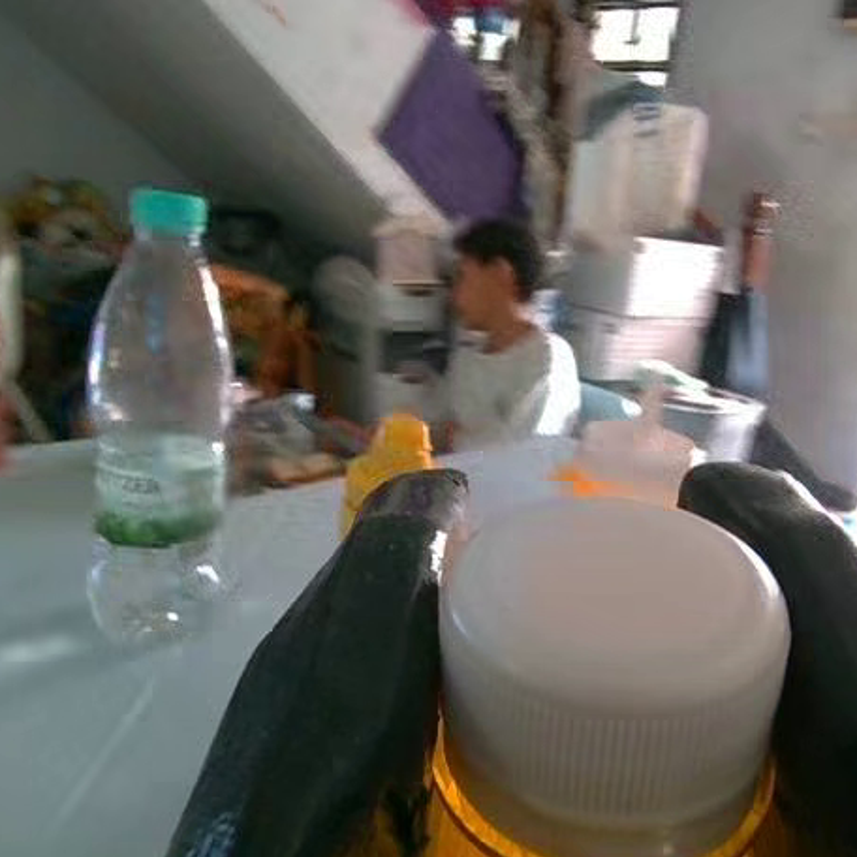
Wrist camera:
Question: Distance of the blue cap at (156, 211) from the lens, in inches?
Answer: 13.0 in

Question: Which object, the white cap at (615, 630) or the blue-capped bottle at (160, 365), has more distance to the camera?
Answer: The blue-capped bottle

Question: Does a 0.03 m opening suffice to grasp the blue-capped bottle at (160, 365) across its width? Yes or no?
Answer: No

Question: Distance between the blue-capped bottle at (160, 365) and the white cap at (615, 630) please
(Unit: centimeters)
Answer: 33.1 cm

